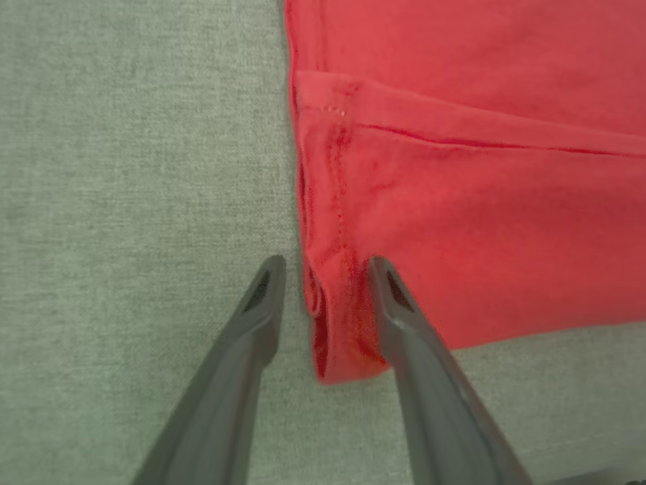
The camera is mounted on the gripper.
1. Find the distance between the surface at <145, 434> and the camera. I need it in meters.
Roughly 0.089 m
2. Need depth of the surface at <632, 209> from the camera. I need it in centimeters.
Roughly 13.2 cm
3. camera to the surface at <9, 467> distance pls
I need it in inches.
Roughly 3.2 in
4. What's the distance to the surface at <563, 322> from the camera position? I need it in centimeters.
Roughly 12.4 cm
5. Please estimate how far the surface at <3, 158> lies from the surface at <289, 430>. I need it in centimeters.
Roughly 12.2 cm
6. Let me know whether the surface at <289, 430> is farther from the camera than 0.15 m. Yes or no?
No
